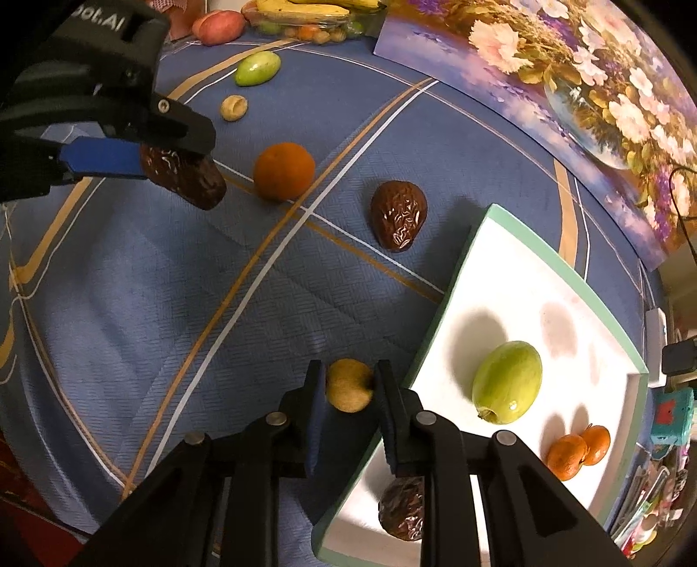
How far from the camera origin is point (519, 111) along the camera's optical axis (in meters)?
0.23

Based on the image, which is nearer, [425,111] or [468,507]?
[468,507]

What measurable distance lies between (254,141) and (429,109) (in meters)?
0.17

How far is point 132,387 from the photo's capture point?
110 millimetres

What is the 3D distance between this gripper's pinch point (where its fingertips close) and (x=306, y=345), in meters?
0.03

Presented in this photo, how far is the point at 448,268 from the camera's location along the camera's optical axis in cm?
16.0

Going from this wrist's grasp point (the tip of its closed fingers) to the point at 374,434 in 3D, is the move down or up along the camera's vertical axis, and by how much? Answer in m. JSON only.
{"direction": "down", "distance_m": 0.034}

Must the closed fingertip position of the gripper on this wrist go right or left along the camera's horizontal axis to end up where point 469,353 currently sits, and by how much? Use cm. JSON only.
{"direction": "right", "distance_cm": 7.1}

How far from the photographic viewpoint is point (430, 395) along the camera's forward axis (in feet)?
0.44

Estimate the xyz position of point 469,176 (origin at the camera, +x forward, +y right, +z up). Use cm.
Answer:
(18.7, 10.1, 10.1)

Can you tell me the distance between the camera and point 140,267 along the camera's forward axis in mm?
131

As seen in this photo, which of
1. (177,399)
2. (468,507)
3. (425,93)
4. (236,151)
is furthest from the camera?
(425,93)

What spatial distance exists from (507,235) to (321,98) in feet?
0.65

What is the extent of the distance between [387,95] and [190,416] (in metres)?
0.31

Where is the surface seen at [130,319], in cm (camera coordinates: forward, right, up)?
(12.2, -13.1, -1.2)

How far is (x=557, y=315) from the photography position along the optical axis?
164 mm

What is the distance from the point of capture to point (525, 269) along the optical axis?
0.17 meters

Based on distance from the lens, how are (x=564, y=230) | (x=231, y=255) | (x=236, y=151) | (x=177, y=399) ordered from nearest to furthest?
(x=177, y=399) < (x=231, y=255) < (x=236, y=151) < (x=564, y=230)

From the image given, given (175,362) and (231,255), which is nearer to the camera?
(175,362)

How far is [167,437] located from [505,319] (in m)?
0.22

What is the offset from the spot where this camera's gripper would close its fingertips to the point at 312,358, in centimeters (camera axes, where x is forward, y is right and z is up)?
(0.4, -1.9, 0.6)

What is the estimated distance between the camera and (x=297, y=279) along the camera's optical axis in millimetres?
145

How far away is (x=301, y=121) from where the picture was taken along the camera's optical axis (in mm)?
182

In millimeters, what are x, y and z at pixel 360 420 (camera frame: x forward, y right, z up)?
(127, 6, -62)

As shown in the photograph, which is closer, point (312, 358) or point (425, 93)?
point (312, 358)

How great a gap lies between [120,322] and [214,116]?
0.615 ft

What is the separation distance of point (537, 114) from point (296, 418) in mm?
402
